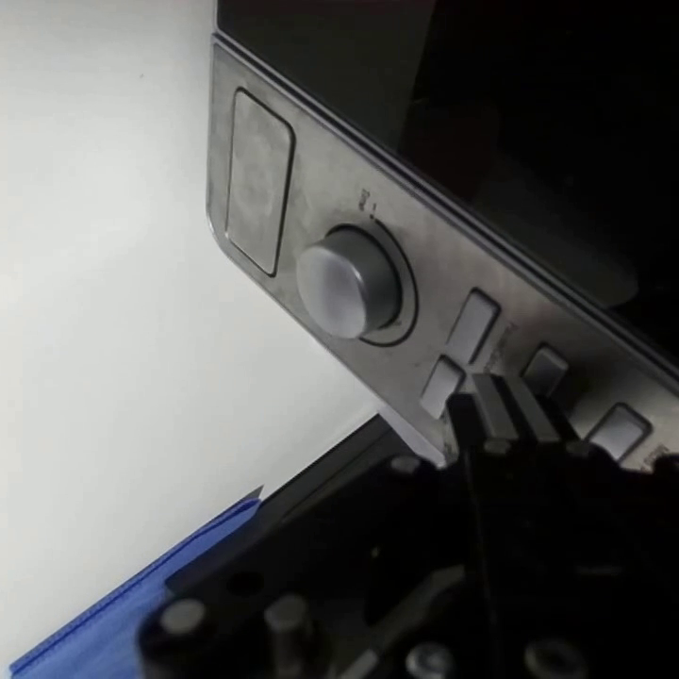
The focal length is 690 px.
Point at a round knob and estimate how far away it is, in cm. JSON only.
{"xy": [346, 283], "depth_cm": 19.5}
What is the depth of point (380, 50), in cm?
16.4
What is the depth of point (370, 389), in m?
0.229
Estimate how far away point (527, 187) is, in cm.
15.2
